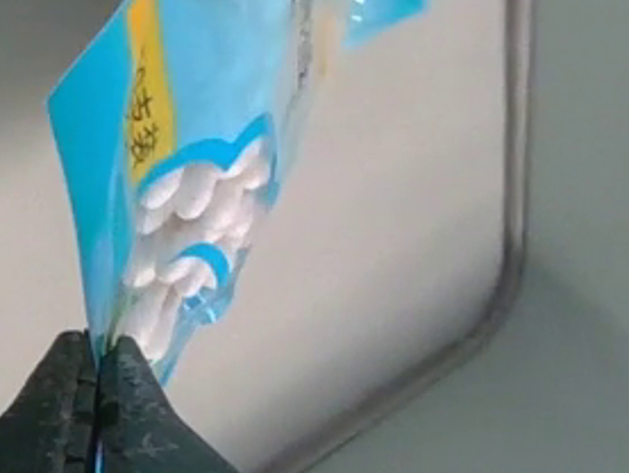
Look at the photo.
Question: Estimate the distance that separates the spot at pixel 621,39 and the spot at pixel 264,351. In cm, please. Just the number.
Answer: 12.6

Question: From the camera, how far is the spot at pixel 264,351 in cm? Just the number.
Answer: 29.0

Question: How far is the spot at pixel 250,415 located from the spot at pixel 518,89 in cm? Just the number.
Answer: 12.6

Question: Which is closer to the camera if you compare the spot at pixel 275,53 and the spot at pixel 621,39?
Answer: spot at pixel 275,53

